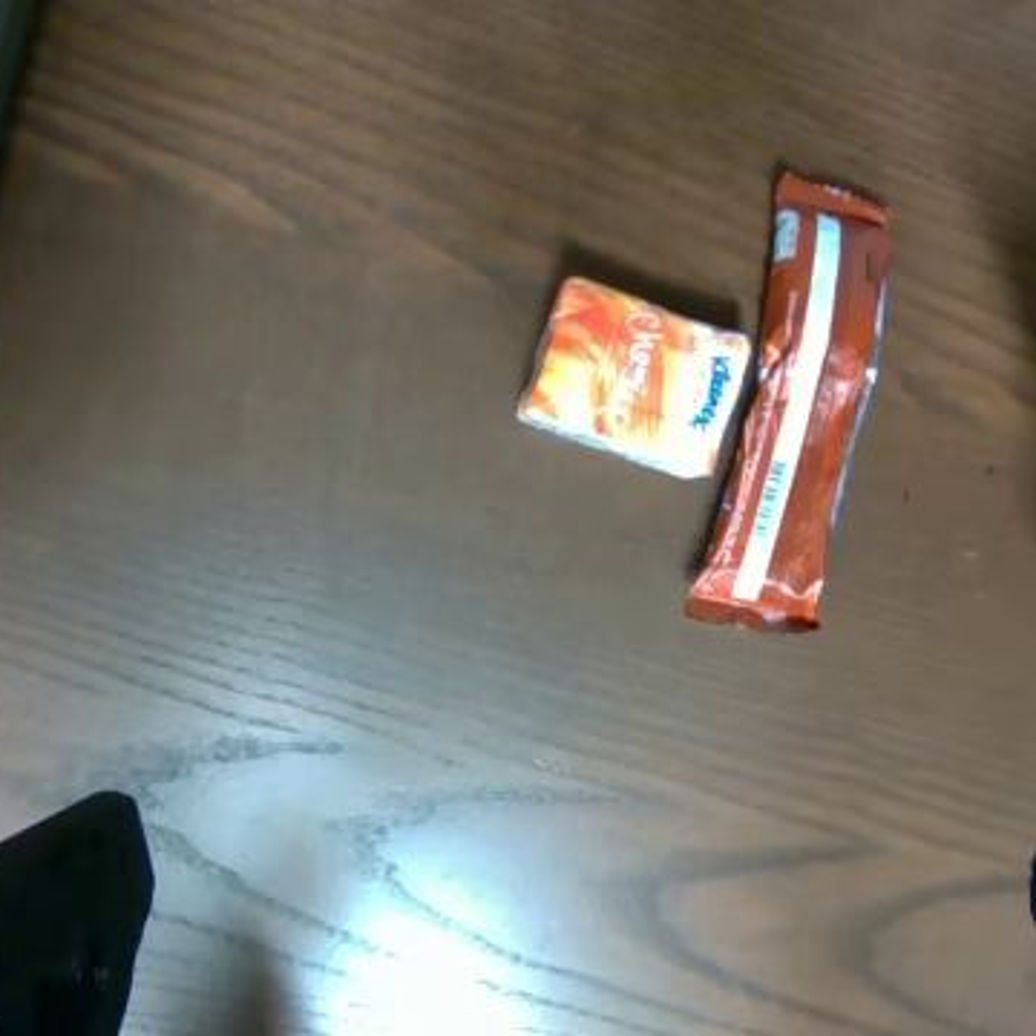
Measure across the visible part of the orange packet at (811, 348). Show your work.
True size ≈ 17.2 cm
Edges: (751, 625), (846, 190)
Apparent size = √((846 - 751)² + (625 - 190)²) = 445 px
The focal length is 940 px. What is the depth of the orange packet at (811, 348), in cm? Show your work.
Distance = focal length · true size / apparent size = 940 · 17.2 / 445 = 36.3 cm
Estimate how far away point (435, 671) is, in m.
0.360
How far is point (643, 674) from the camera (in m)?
0.372
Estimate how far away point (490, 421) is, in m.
0.358
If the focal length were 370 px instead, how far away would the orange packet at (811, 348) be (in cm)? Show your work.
Distance = focal length · true size / apparent size = 370 · 17.2 / 445 = 14.3 cm
